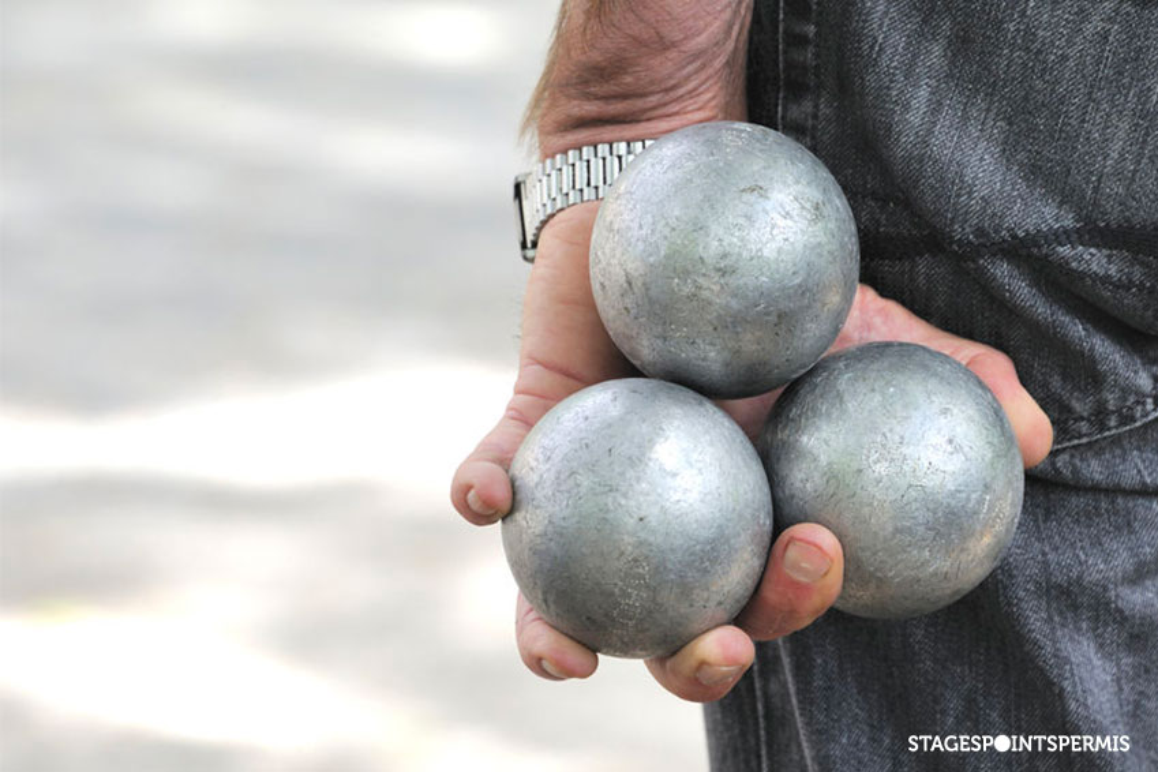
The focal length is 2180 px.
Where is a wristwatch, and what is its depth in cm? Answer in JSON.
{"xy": [566, 184], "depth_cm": 67.3}
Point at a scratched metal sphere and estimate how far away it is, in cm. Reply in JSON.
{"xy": [636, 517], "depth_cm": 55.7}
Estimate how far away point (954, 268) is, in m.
0.633
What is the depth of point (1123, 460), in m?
0.638
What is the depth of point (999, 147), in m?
0.620
